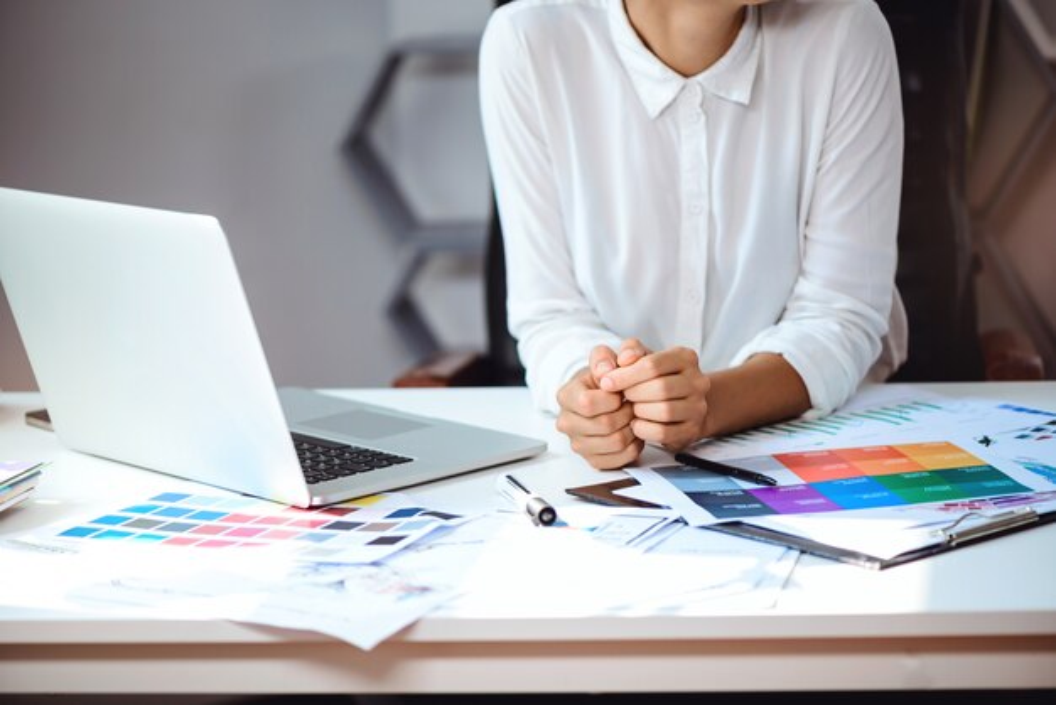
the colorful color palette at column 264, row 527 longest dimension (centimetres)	30
